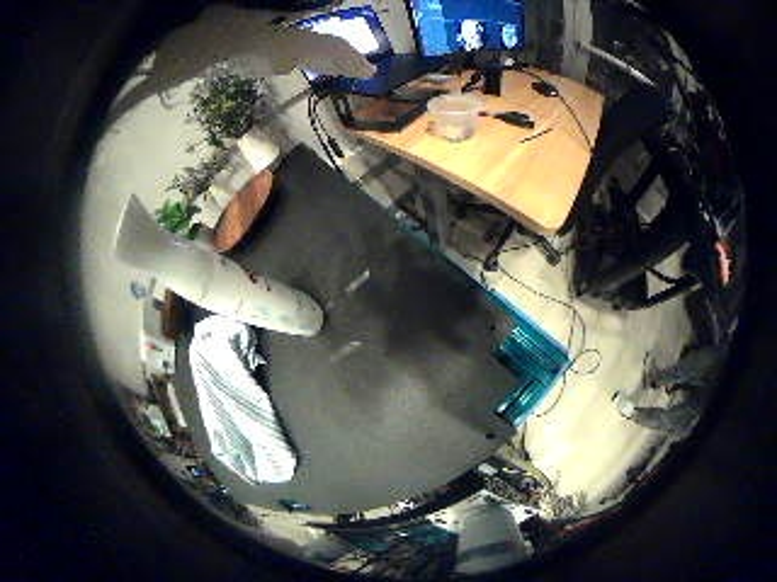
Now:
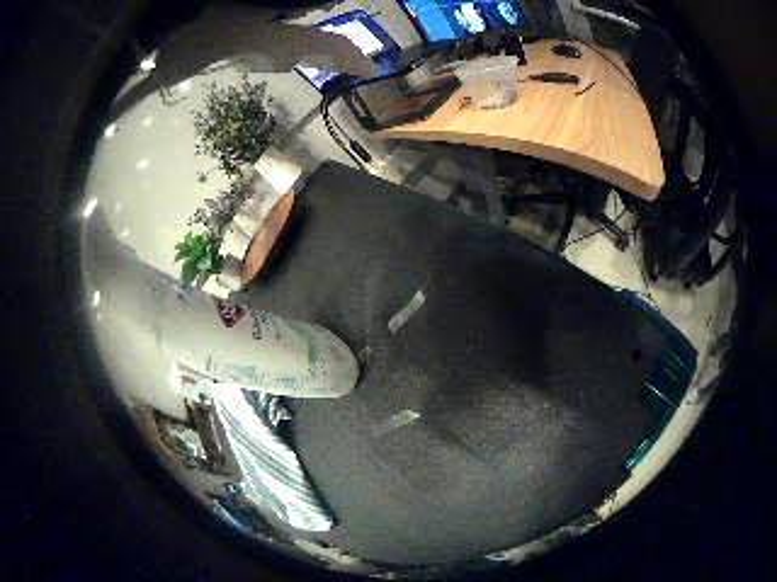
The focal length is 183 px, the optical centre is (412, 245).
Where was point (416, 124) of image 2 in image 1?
[385, 135]
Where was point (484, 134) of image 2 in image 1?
[433, 162]
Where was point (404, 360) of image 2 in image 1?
[354, 310]
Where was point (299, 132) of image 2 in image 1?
[282, 113]
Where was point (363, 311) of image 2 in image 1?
[327, 279]
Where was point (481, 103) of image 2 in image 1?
[443, 131]
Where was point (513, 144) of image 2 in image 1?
[452, 176]
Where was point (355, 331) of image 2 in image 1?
[322, 291]
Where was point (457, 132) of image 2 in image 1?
[414, 154]
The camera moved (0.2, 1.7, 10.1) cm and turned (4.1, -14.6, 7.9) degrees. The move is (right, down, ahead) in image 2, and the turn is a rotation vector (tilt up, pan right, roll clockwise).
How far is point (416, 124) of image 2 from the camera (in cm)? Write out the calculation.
Match in image 1: (385, 135)
Lens distortion: too large to triangulate
Depth ≈ 36.6 cm
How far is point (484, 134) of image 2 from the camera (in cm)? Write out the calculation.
Match in image 1: (433, 162)
Lens distortion: too large to triangulate
Depth ≈ 23.7 cm
